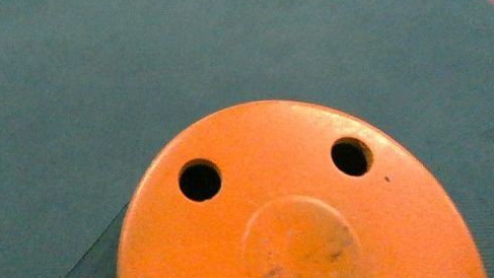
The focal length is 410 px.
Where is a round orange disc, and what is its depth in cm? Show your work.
Location: (281, 218)
Edges: (126, 217), (461, 217)
Size in pixels = 461 - 126 = 335 px
Actual size: about 5.8 cm
Depth = focal length * actual size / size in pixels = 410 * 5.8 / 335 = 7.1 cm
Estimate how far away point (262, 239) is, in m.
0.069
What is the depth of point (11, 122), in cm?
37.2
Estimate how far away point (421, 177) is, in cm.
7.3
